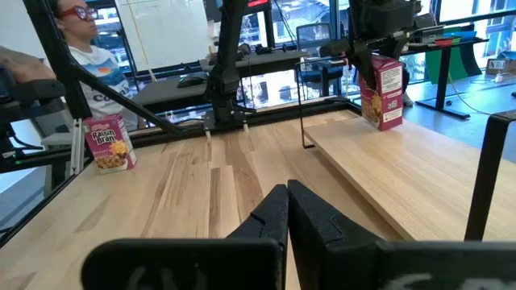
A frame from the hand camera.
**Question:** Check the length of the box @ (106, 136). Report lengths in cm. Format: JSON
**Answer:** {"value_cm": 12.1}

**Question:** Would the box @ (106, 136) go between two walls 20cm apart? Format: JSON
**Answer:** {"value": true}

